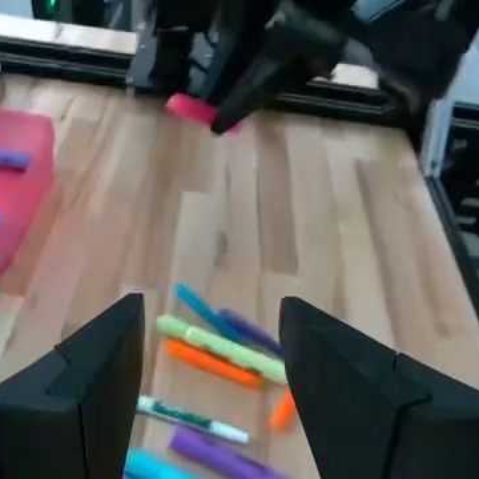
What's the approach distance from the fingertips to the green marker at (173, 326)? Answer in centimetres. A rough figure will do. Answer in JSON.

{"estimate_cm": 24}

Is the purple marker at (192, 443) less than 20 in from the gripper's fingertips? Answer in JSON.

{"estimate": true}

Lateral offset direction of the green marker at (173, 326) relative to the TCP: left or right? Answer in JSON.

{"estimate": "left"}

